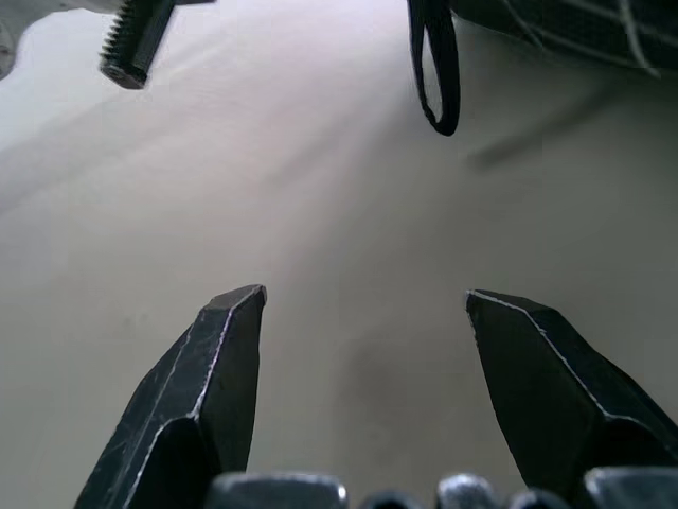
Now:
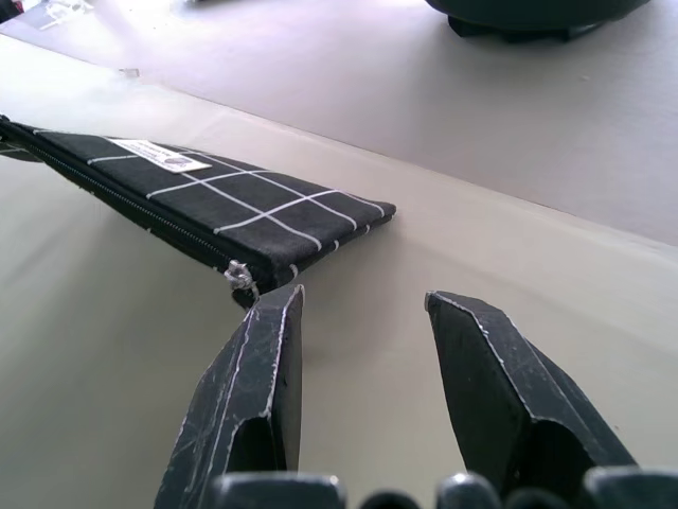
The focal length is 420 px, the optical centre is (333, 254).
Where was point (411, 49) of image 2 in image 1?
out of view
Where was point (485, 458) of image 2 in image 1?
on the gripper
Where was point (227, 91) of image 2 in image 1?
out of view
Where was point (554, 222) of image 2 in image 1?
out of view
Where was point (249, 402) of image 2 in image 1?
on the gripper
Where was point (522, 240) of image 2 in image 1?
out of view
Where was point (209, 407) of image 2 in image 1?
on the gripper
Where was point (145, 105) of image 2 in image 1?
out of view
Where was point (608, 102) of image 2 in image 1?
out of view
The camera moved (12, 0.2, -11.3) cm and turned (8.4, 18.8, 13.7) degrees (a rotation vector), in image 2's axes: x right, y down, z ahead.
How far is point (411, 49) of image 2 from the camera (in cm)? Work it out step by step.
Match in image 1: out of view, so can't triangulate
Depth by eye: about 35.1 cm
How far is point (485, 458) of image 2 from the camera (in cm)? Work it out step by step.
Match in image 1: it moves with the camera, so can't triangulate
Depth by eye: about 6.8 cm
